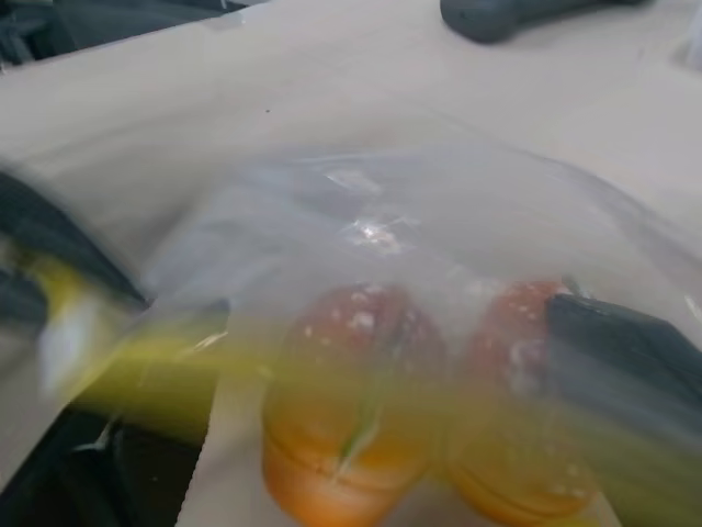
pixel 134,436 depth value (millimetres)	63
viewer distance to pixel 278,94 (millimetres)	340
excess range of pixel 313,485 relative to pixel 174,450 (millimetres)	24
distance between pixel 212,20 and pixel 134,436 (millimetres)	573
deeper of pixel 104,258 and pixel 212,20	pixel 212,20
pixel 358,462 distance to camera (millimetres)	93
line length pixel 104,258 to pixel 174,450 (millimetres)	52
